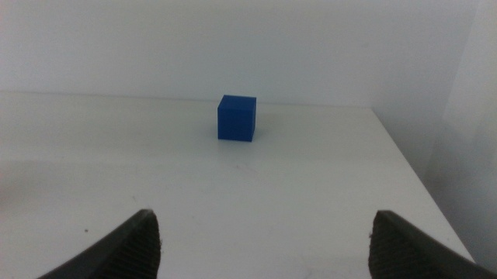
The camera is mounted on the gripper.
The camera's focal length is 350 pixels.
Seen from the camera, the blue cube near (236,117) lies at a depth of 48.8 cm.
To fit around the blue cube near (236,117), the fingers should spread 5.2 cm.
